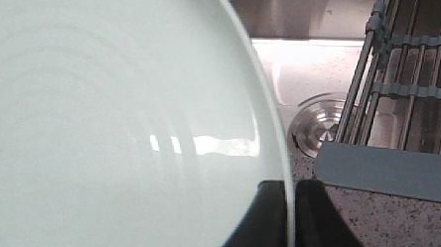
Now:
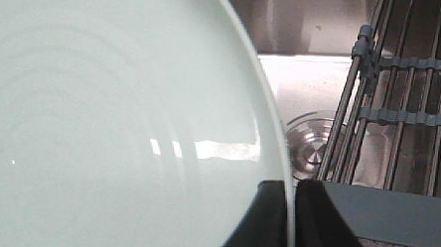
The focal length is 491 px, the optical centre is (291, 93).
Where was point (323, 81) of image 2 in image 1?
[333, 65]
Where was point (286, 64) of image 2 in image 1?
[297, 49]
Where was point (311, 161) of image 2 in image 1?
[322, 139]
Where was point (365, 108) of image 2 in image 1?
[377, 83]
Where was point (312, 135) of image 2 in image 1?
[323, 115]
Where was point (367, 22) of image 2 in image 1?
[380, 1]
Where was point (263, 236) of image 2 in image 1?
on the gripper
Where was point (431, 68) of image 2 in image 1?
out of view
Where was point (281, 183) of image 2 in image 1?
on the gripper
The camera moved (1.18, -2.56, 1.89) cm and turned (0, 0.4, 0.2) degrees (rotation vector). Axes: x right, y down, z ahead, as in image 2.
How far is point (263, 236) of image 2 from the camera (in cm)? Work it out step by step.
Same point in image 1: it moves with the camera, so can't triangulate
Depth ≈ 8.8 cm
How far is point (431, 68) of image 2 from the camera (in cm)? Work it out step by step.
Same point in image 1: out of view, so can't triangulate
Depth ≈ 50.7 cm
